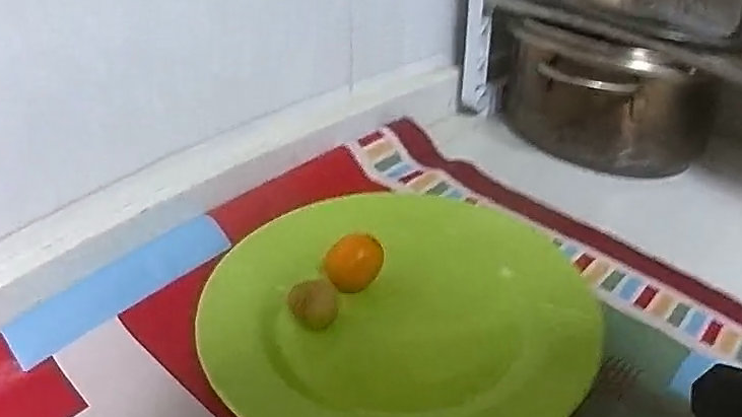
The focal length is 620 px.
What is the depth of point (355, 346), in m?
0.33
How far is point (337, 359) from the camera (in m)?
0.32
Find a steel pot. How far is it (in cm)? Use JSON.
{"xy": [605, 107], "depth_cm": 44.4}
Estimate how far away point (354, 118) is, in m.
0.47
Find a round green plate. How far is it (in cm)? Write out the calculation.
Position in the image: (470, 349)
Edges: (197, 316), (599, 352)
Span in pixels = √((599 − 197)² + (352 − 316)²) = 404 px
True span ≈ 21.2 cm
Distance = focal length × true span / span in pixels = 620 × 21.2 / 404 = 32.5 cm
